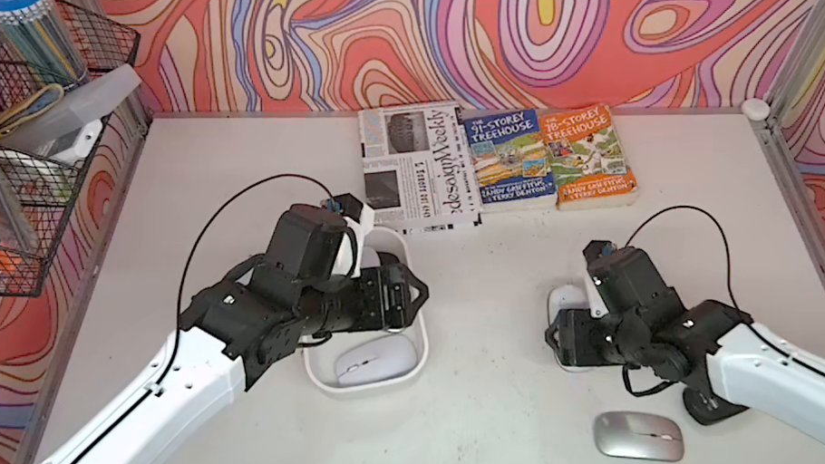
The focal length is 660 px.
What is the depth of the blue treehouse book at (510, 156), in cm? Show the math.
Endpoints: (471, 163), (548, 148)
Real size ≈ 13.4 cm
Size in pixels = √((548 - 471)² + (163 - 148)²) = 78 px
Distance = focal length × real size / size in pixels = 660 × 13.4 / 78 = 113.4 cm
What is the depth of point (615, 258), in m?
0.699
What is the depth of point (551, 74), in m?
1.216
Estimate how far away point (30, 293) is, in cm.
69.5
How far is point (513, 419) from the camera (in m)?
0.878
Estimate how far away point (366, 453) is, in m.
0.848
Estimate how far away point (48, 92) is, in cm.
76.5
